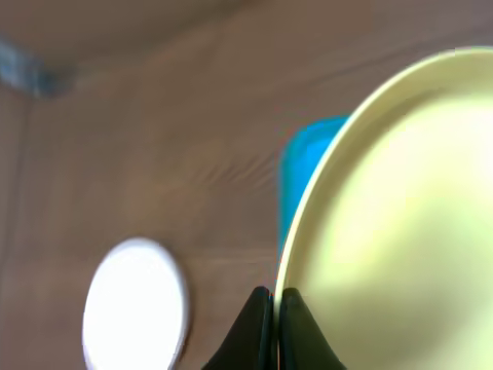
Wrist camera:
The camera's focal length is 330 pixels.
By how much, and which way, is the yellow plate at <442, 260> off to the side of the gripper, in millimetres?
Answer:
65 mm to the right
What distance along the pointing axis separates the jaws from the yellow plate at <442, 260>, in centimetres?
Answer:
3.3 cm
